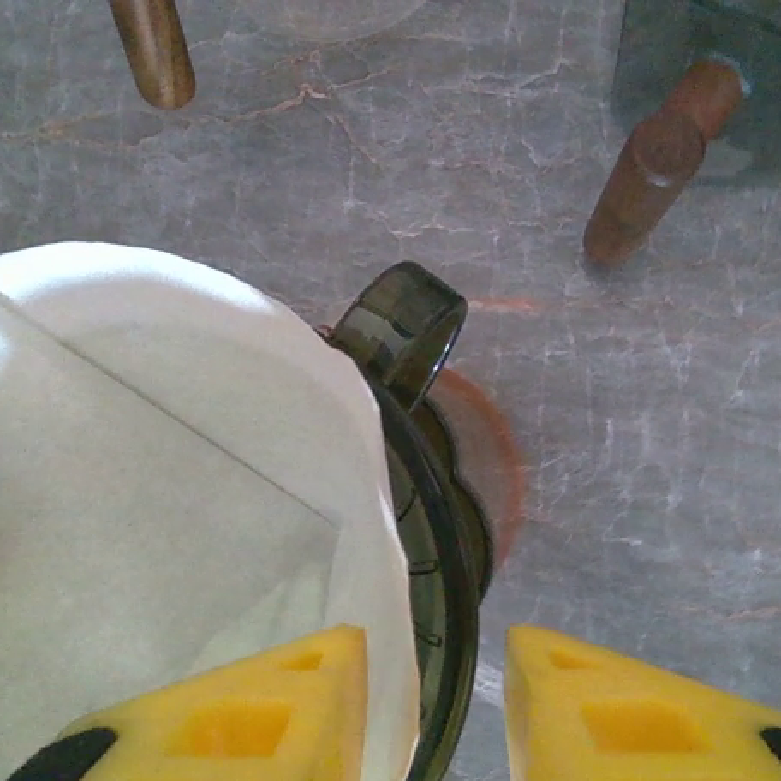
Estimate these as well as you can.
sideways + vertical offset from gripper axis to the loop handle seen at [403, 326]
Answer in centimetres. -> left by 0.6 cm, then up by 3.4 cm
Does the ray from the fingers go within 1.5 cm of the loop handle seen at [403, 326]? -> no
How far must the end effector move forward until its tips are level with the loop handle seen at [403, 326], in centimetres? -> 4.2 cm
